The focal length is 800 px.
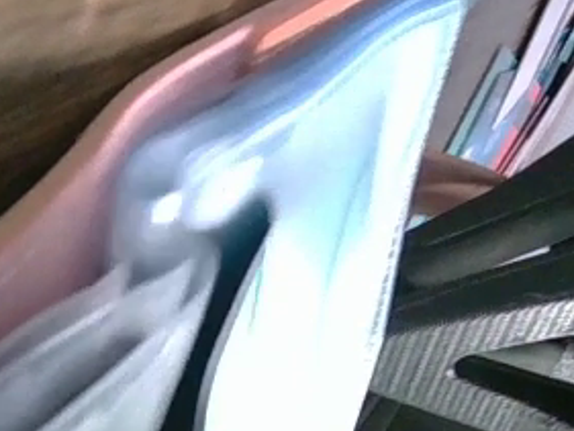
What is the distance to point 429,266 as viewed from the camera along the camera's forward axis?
14.2cm

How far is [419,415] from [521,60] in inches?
10.10

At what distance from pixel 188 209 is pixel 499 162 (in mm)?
276

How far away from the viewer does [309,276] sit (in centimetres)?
10.0

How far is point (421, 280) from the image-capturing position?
0.14m

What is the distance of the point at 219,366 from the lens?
80 mm

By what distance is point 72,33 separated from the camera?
50mm

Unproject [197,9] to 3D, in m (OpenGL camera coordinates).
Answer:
(-0.007, 0.016, -0.063)

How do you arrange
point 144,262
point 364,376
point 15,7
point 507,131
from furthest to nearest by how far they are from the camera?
point 507,131 → point 364,376 → point 144,262 → point 15,7

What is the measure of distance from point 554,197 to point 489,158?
0.15 meters

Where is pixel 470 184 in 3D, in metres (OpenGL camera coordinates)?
(0.036, 0.006, -0.162)

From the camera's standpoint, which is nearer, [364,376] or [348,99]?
[348,99]

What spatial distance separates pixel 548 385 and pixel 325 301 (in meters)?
0.07

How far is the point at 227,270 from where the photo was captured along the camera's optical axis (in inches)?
3.11

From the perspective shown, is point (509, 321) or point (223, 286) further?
point (509, 321)

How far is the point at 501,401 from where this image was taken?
0.472ft

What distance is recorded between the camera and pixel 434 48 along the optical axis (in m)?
0.10

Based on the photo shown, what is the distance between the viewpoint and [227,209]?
2.89 inches

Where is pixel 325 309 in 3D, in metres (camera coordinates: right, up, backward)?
(0.005, -0.013, -0.110)

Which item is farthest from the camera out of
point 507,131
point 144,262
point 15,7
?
point 507,131

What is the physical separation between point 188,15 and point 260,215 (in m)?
0.02

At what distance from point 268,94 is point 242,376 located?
1.33 inches

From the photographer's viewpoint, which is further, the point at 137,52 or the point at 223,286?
the point at 223,286
